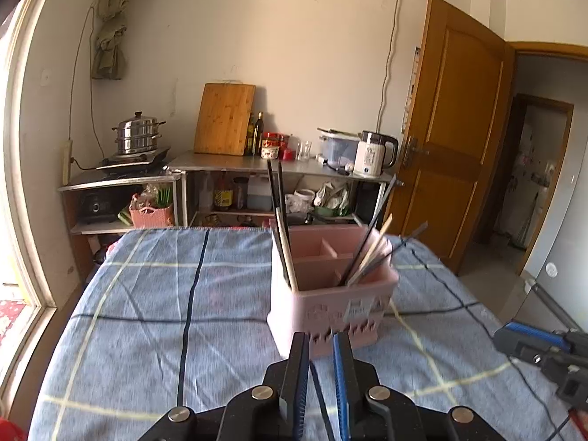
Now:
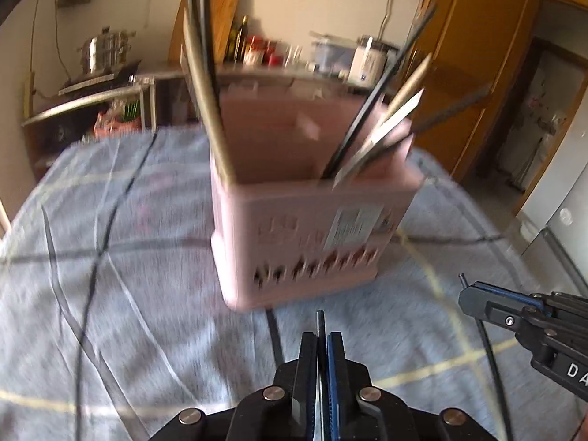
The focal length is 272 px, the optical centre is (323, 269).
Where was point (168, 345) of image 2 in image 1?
[248, 380]
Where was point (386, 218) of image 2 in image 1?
[378, 302]
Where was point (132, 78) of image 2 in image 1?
[165, 168]
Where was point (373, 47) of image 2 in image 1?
[373, 141]
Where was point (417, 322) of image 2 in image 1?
[405, 366]
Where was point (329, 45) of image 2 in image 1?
[335, 139]
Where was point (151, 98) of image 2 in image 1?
[182, 188]
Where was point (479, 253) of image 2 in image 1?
[456, 317]
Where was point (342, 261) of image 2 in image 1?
[354, 330]
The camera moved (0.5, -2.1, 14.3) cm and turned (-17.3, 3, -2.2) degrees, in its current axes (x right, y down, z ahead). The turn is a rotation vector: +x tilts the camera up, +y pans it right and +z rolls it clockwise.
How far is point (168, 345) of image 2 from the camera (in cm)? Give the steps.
Match in image 1: (248, 380)
Lens distortion: too large to triangulate
Depth ≈ 17.0 cm
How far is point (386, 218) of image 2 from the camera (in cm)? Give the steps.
Match in image 1: (378, 302)
Lens distortion: small
With the camera's turn undone = (378, 302) rotated by (17.3, -3, 2.2) degrees = (364, 221)
Parallax in x = 364 − 386 = -22 px
Pixels from centre = 364 − 323 = 41 px
Depth = (focal length × move right − pixels from centre × move ahead) / parallax = (272 × 0.5 − 41 × 14.3) / (-22) = (136 − 586.3) / (-22) = -450.3 / (-22) = 20.5 cm
